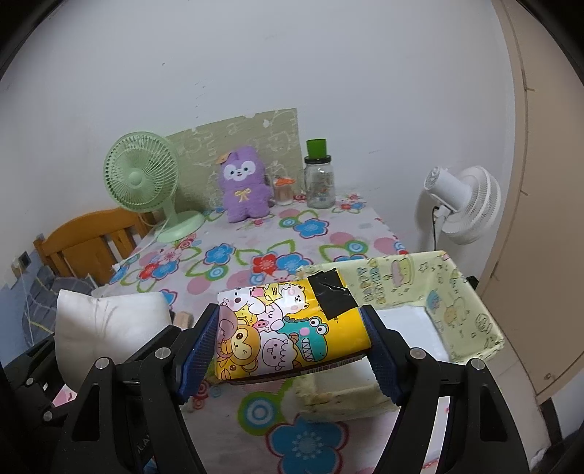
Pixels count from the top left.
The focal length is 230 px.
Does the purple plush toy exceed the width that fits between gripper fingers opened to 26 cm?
No.

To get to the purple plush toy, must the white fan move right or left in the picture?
Left.

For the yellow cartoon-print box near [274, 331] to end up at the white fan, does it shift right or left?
Right.

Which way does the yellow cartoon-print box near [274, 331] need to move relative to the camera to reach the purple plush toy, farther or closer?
Farther.

